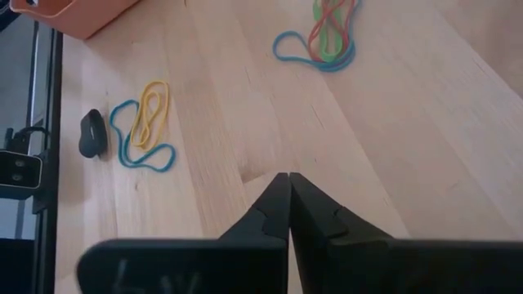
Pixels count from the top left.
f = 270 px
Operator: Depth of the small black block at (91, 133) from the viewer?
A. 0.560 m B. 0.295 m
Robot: B
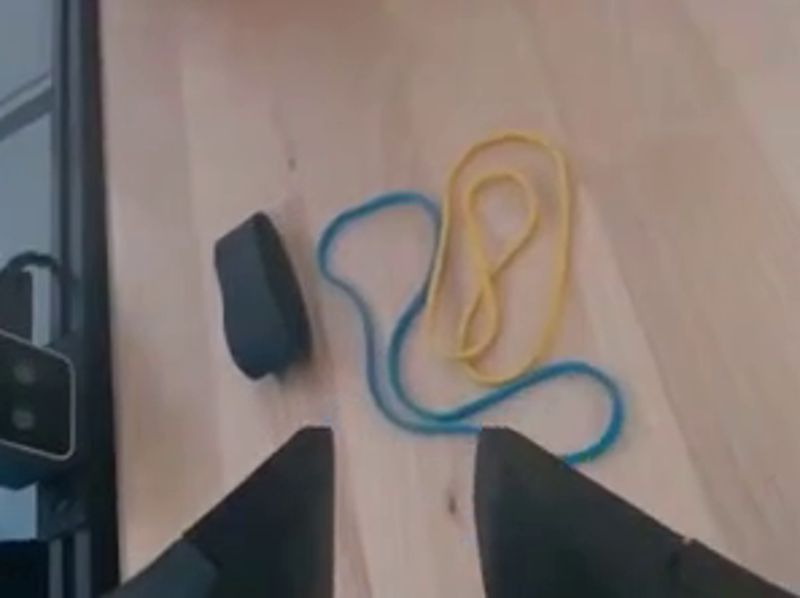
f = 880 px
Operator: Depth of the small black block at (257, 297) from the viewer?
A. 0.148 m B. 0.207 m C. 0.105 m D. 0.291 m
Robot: D
